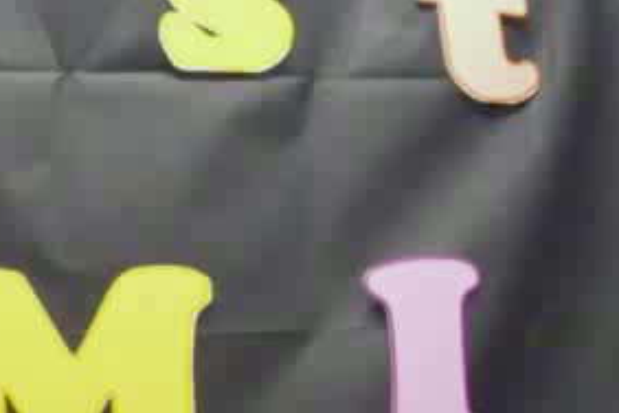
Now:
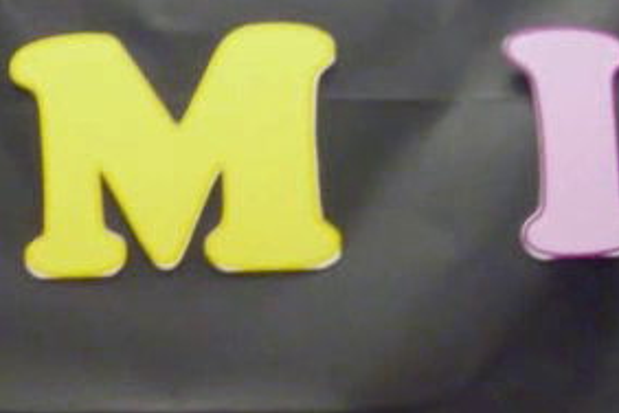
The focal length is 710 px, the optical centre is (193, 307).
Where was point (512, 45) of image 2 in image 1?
[371, 278]
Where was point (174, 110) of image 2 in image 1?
[70, 343]
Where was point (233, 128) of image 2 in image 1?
[122, 361]
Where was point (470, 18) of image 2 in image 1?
[339, 247]
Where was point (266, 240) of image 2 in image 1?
out of view
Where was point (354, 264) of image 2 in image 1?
out of view
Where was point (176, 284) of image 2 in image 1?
out of view
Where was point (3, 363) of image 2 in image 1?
out of view
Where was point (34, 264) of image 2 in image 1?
out of view
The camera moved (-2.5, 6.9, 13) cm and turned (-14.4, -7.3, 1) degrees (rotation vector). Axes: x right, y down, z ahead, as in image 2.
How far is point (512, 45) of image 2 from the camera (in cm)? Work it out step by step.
Same point in image 1: (371, 278)
Lens distortion: too large to triangulate
Depth ≈ 70.8 cm
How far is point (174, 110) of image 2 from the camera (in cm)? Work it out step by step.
Same point in image 1: (70, 343)
Lens distortion: too large to triangulate
Depth ≈ 76.1 cm
